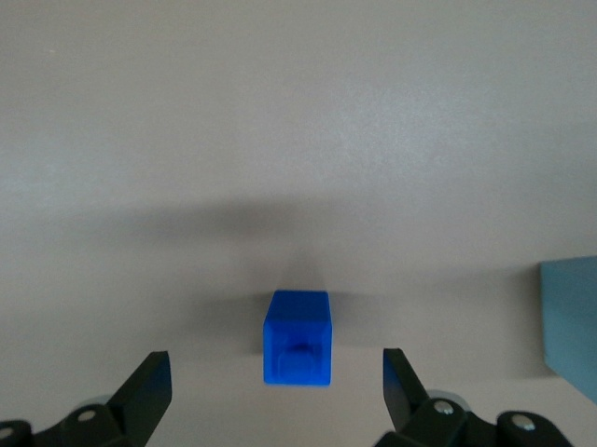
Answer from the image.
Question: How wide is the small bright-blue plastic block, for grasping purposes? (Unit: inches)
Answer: 1.8 inches

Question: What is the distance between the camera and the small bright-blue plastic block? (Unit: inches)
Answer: 9.3 inches

